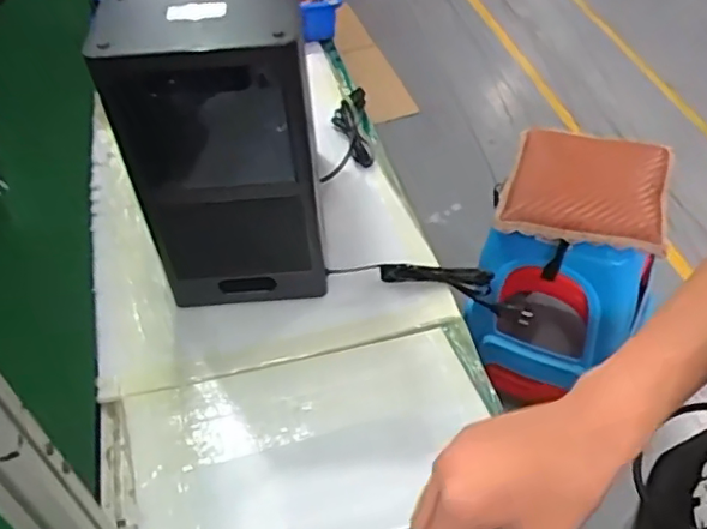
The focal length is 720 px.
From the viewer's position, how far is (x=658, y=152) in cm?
137.9

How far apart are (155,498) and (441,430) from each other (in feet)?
1.007

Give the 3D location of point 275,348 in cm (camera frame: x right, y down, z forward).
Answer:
(-9.2, 9.9, 84.8)

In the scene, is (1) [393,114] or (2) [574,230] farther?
(1) [393,114]

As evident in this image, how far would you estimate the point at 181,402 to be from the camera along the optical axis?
0.812 metres

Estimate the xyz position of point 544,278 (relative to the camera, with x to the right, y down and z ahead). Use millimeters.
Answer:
(361, 27, 1344)

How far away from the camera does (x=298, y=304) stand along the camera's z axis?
2.962 ft

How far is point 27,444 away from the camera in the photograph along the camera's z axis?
1.598 feet

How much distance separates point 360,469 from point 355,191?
1.408 feet

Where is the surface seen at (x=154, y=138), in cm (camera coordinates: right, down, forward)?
(-19.9, -12.6, 72.7)

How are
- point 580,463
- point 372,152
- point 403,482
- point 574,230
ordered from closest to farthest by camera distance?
point 580,463
point 403,482
point 372,152
point 574,230

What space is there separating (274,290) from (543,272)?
25.05 inches

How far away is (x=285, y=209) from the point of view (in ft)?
2.618

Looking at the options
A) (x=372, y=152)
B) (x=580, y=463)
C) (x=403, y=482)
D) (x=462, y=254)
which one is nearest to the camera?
(x=580, y=463)

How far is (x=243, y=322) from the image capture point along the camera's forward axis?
0.902 meters

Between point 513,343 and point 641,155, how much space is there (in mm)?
455

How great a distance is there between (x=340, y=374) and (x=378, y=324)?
81 mm

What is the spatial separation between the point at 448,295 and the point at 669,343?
521mm

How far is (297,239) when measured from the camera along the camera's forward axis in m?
0.840

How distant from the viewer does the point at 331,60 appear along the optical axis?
4.340 feet

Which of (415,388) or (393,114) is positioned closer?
(415,388)

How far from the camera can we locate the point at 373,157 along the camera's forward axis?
1106 millimetres

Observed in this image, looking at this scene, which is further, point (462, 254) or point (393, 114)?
point (393, 114)
